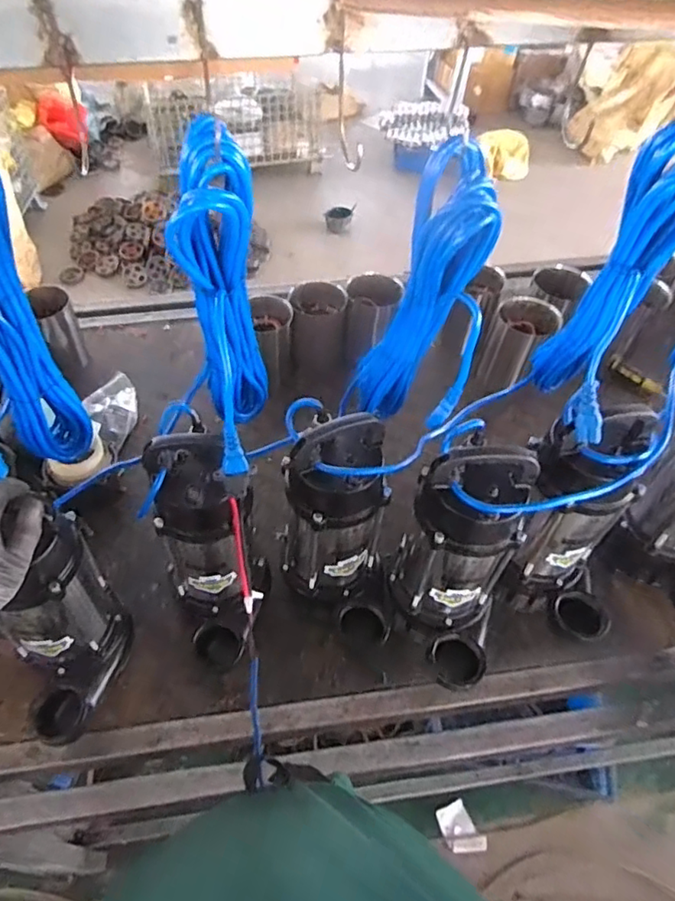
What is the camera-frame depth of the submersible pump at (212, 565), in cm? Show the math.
Edges: (177, 432), (228, 669)
Real size across the view: about 31.0 cm
Size in the image = sqrt((228 - 177)^2 + (669 - 432)^2) = 242 px
Focal length: about 580 px
Distance = focal length * real size / size in the image = 580 * 31.0 / 242 = 74.3 cm
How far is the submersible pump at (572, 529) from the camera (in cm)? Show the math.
Edges: (623, 407), (570, 638)
Real size across the view: about 32.5 cm
Size in the image = sqrt((623 - 570)^2 + (638 - 407)^2) = 237 px
Distance = focal length * real size / size in the image = 580 * 32.5 / 237 = 79.5 cm
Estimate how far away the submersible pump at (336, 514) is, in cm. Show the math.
Edges: (363, 413), (363, 640)
Real size across the view: about 31.0 cm
Size in the image = 640 - 413 = 227 px
Distance = focal length * real size / size in the image = 580 * 31.0 / 227 = 79.2 cm
